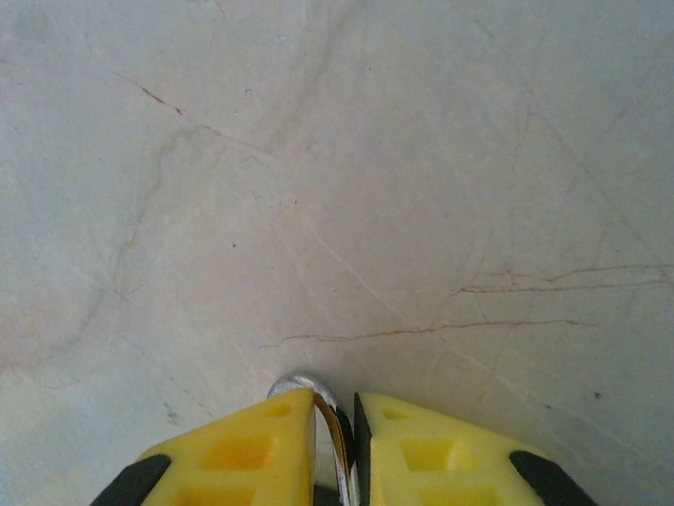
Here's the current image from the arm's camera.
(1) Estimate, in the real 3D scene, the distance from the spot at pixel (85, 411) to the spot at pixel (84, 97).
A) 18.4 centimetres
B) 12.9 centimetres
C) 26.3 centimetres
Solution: B
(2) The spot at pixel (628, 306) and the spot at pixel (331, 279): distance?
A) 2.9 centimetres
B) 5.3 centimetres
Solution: B
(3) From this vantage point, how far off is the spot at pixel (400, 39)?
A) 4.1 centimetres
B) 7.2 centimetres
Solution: B
